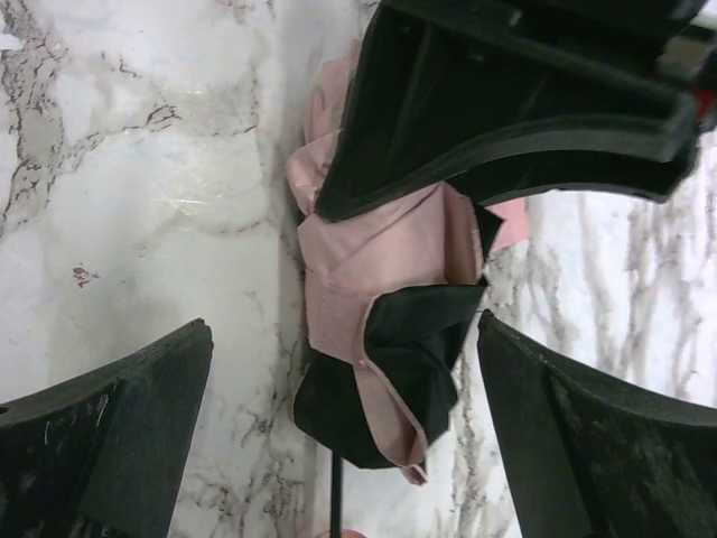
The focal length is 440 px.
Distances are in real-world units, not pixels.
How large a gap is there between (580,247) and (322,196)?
23.2 cm

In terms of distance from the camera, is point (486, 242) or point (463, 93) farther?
point (486, 242)

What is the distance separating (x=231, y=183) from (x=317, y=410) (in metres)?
0.103

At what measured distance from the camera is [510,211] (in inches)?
11.11

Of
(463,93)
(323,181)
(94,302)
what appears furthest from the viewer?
(323,181)

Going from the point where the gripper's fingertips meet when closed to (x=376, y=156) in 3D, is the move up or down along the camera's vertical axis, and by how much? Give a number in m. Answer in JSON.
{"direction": "up", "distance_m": 0.061}

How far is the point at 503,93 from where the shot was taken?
0.131 meters

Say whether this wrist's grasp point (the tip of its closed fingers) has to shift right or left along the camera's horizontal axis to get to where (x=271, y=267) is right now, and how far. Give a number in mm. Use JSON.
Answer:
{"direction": "left", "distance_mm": 34}

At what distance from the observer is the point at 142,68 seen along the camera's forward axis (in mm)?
171

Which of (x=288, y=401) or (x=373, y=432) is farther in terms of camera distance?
(x=288, y=401)

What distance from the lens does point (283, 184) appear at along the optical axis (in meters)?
0.202

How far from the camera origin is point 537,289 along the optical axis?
29.7 cm

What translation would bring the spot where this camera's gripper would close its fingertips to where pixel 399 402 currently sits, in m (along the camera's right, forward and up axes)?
(0.020, 0.013, -0.029)

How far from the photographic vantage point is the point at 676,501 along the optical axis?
59 mm

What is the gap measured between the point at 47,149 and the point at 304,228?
0.315ft

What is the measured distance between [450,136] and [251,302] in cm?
10.9

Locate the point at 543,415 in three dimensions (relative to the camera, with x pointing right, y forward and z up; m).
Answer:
(0.040, 0.097, -0.032)

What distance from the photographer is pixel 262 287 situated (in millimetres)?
196

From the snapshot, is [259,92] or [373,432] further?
[259,92]

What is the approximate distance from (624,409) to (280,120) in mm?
177

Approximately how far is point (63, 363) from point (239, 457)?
79 millimetres

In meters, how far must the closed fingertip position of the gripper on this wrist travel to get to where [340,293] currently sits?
0.024

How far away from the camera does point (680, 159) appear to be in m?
0.143

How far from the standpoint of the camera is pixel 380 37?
149 mm

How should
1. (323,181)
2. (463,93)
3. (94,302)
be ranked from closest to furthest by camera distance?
(463,93), (94,302), (323,181)

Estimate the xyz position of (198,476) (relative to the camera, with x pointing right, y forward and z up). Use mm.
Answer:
(-68, 181, -85)

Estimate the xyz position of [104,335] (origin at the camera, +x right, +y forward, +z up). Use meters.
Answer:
(-0.096, 0.164, -0.024)
